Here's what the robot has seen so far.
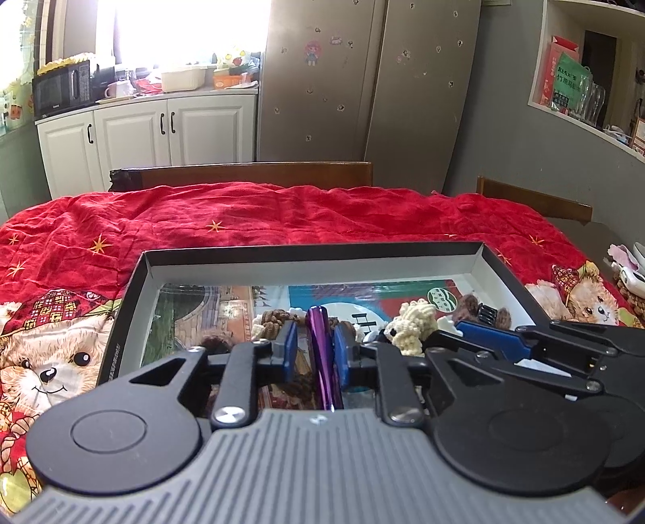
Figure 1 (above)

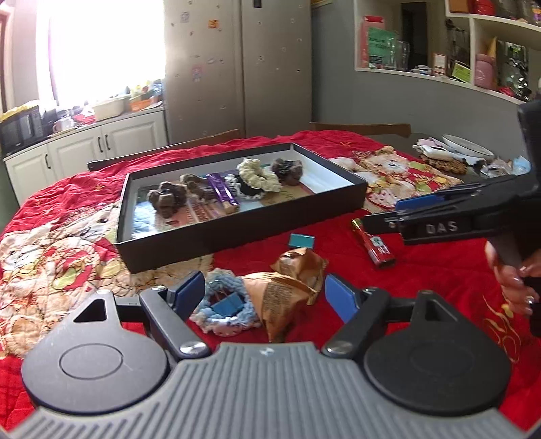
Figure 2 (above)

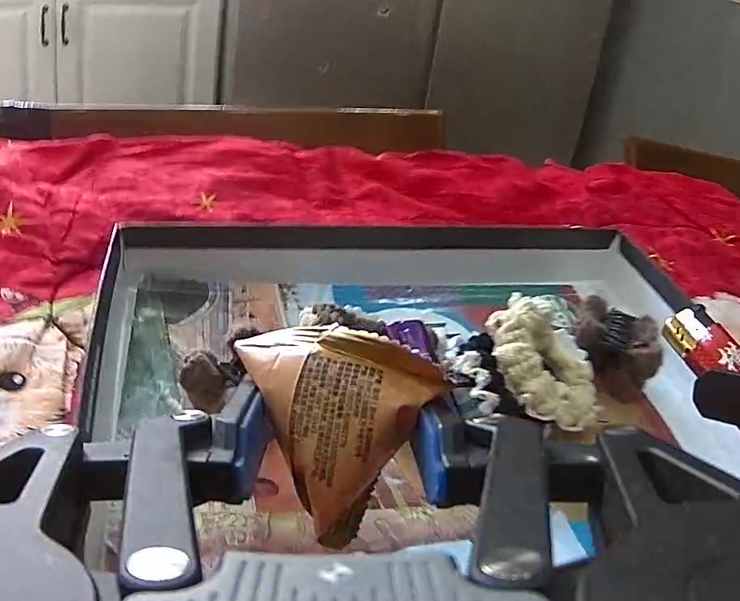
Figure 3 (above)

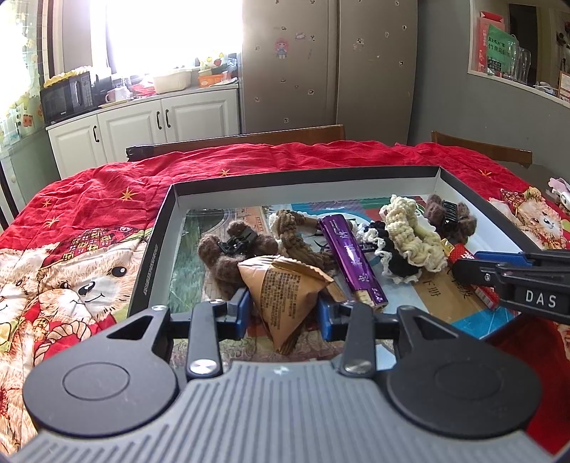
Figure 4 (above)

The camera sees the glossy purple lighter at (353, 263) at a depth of 6.9 inches.
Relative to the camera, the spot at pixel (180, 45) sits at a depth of 58.9 inches.
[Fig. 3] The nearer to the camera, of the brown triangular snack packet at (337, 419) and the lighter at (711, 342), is the brown triangular snack packet.
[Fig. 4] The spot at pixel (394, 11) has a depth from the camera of 36.3 inches.
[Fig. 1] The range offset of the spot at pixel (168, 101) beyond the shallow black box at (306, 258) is 38.3 inches.
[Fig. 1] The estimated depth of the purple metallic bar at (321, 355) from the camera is 5.1 inches.
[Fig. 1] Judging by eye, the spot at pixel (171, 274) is 8.7 inches from the camera.
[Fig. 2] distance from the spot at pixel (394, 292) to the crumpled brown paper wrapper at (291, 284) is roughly 4.3 inches
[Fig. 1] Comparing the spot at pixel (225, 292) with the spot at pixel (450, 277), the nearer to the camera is the spot at pixel (225, 292).
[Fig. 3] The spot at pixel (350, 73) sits 49.9 inches from the camera.
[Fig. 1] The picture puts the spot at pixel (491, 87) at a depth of 41.0 inches.
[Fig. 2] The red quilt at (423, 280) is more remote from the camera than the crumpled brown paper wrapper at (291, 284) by 1.5 inches.
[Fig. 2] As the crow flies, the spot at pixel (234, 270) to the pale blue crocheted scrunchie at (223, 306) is 2.1 inches.
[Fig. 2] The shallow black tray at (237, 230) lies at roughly 10.6 inches from the camera.
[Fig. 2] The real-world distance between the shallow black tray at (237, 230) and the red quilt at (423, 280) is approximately 8.1 inches.
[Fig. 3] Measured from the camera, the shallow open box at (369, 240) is 13.4 inches away.
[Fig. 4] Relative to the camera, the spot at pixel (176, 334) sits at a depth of 3.6 inches.
